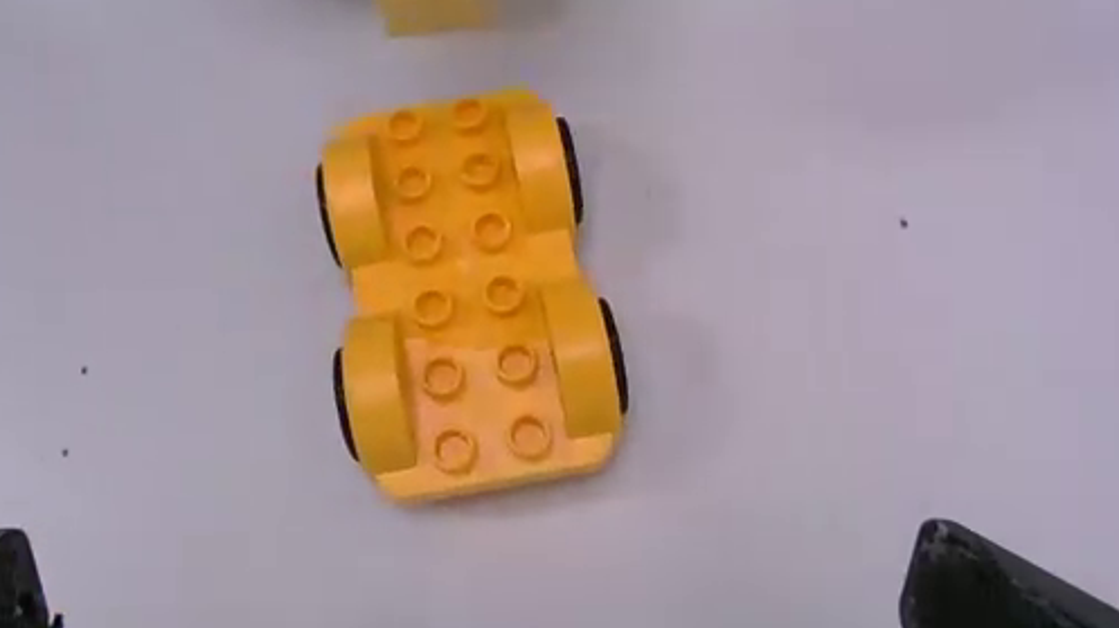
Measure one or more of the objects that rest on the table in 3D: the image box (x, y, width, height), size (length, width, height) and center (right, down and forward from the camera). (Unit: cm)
1. orange toy car base: [317, 90, 309, 410], [9.2, 5.7, 3.4], [-2.1, -0.6, 20.2] cm

